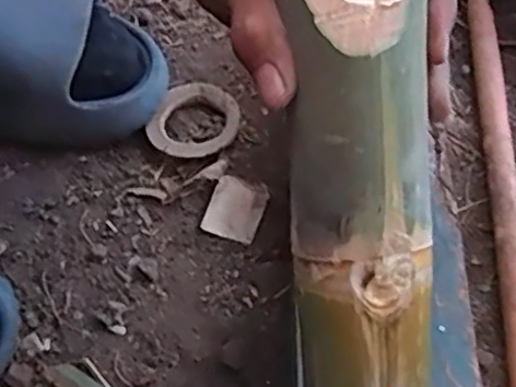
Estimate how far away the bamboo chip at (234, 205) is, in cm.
49.5
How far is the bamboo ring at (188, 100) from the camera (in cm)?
52.0
